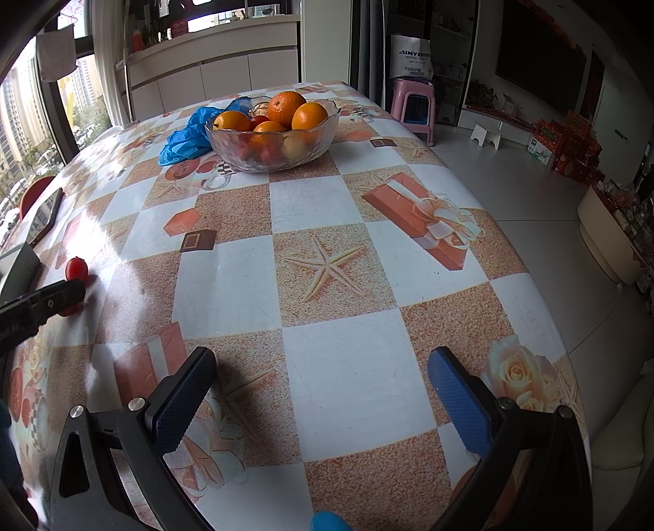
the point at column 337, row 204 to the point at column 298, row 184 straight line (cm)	4.1
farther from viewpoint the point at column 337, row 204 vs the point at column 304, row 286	point at column 337, row 204
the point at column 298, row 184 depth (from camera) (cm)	19.6
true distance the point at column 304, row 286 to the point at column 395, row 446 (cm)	9.5
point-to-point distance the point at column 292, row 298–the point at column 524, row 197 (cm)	184.0
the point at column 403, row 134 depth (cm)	25.4
